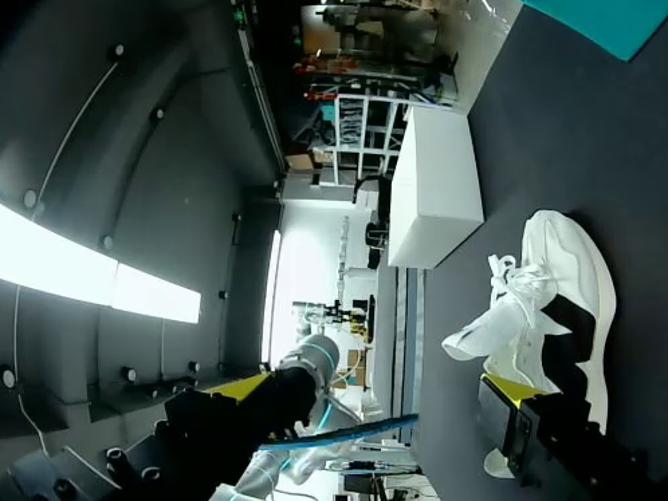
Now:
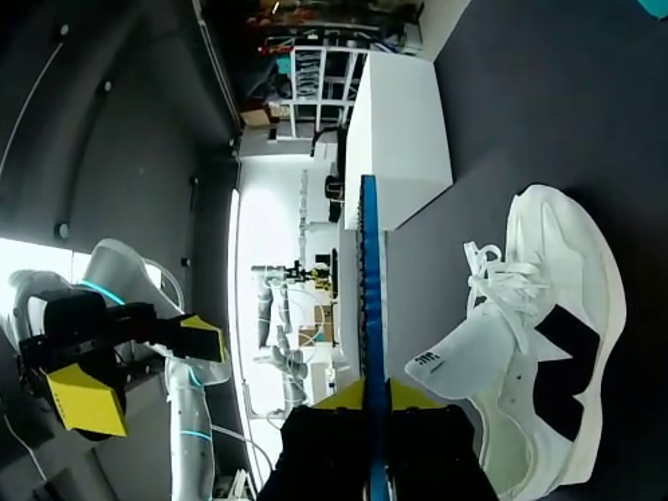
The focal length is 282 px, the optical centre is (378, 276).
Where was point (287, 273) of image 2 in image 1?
[327, 311]
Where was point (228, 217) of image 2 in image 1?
[269, 257]
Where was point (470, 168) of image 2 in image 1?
[497, 207]
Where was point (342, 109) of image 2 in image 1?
[383, 158]
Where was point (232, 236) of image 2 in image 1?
[272, 275]
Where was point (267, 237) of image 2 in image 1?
[306, 279]
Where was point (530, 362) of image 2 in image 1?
[538, 334]
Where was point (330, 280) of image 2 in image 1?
[366, 325]
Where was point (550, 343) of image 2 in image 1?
[554, 322]
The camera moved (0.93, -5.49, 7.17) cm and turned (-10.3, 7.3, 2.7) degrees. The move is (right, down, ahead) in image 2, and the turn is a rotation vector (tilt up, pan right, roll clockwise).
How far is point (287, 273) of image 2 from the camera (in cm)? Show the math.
In image 1: (327, 311)
Lens distortion: small
With the camera's turn undone = (327, 311) rotated by (10.3, -7.3, -2.7) degrees = (290, 264)
Parallax in y = 264 - 273 = -9 px, too small to triangulate
Estimated depth ≈ 167.3 cm
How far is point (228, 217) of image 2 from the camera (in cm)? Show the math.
In image 1: (269, 257)
Lens distortion: too large to triangulate
Estimated depth ≈ 432.3 cm
